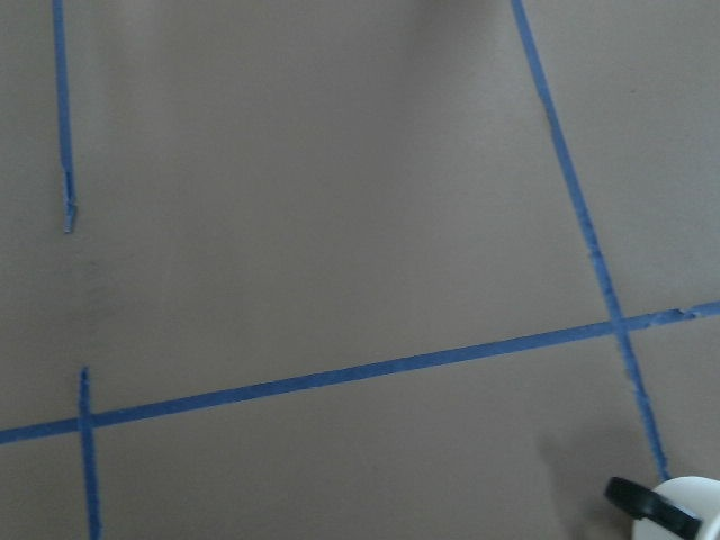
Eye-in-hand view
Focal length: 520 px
* **estimated 3D distance, the spot at pixel (551,176) to the spot at pixel (631,405):** 18.0cm
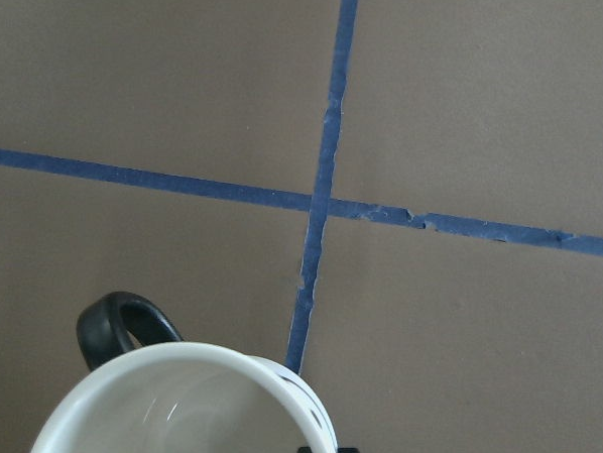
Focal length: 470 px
* **estimated 3D distance, the spot at pixel (299,300) to the spot at pixel (320,439):** 8.8cm
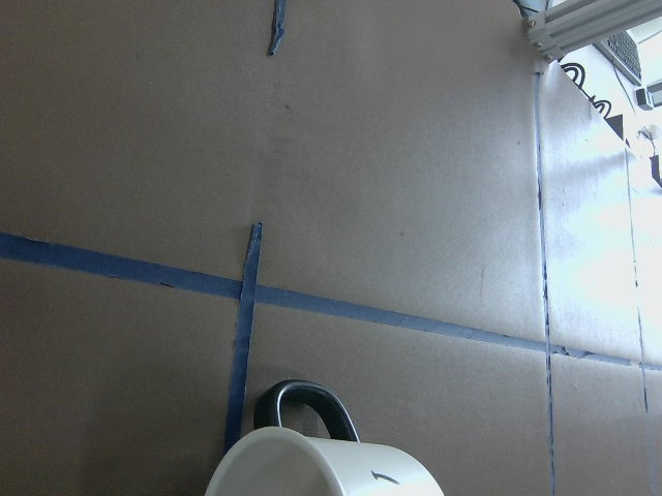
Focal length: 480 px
* **estimated 3D distance, the spot at pixel (334,343) to the spot at pixel (552,104):** 53.1cm
